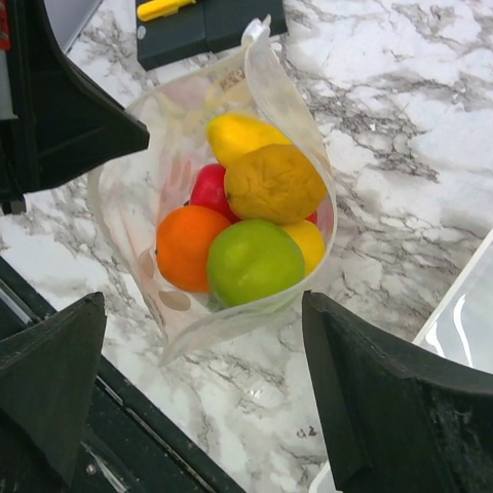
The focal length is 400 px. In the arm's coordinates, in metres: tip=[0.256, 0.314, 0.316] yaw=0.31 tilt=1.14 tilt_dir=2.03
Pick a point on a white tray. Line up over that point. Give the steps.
White tray: pixel (488, 324)
Spot straight below the gripper: (306, 332)
Error right in the picture ≈ 0.168 m
Error up in the picture ≈ 0.002 m
Picture right, in the arm's axes = (cos(yaw), sin(yaw)) = (cos(0.31), sin(0.31)) = (0.952, 0.305)
Picture up, in the arm's axes = (-sin(yaw), cos(yaw)) = (-0.305, 0.952)
Move = error right × picture right + error up × picture up = 0.168 × (0.952, 0.305) + 0.002 × (-0.305, 0.952) = (0.159, 0.053) m
Target = tip + move = (0.256, 0.314) + (0.159, 0.053) = (0.415, 0.367) m
Length of the move = √(0.159² + 0.053²) = 0.168 m
Already lined up (within 0.02 m)? 0.168 ≥ 0.02, so no
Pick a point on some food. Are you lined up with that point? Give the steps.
Food: pixel (187, 233)
Spot straight below the gripper: (306, 332)
Error right in the picture ≈ -0.069 m
Error up in the picture ≈ 0.073 m
Picture right, in the arm's axes = (cos(yaw), sin(yaw)) = (cos(0.31), sin(0.31)) = (0.952, 0.305)
Picture up, in the arm's axes = (-sin(yaw), cos(yaw)) = (-0.305, 0.952)
Move = error right × picture right + error up × picture up = -0.069 × (0.952, 0.305) + 0.073 × (-0.305, 0.952) = (-0.088, 0.048) m
Target = tip + move = (0.256, 0.314) + (-0.088, 0.048) = (0.168, 0.362) m
Length of the move = √((-0.088)² + 0.048²) = 0.100 m
Lined up (within 0.02 m)? 0.100 ≥ 0.02, so no
